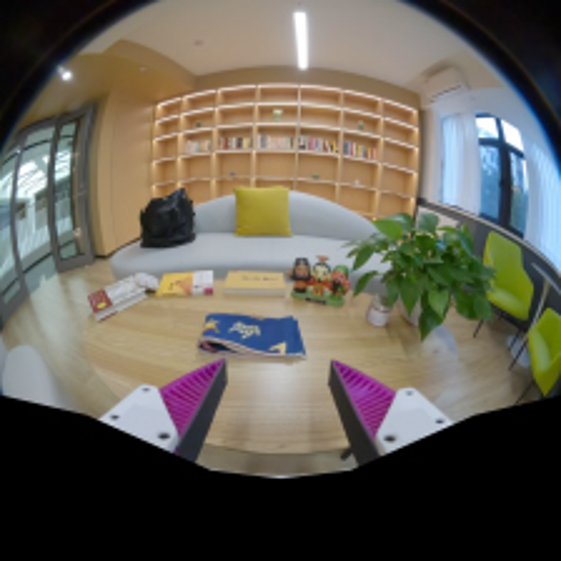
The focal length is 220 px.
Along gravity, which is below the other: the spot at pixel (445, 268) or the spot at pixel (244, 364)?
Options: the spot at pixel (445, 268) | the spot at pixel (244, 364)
the spot at pixel (244, 364)
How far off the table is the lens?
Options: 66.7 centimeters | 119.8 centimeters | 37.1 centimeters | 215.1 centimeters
37.1 centimeters
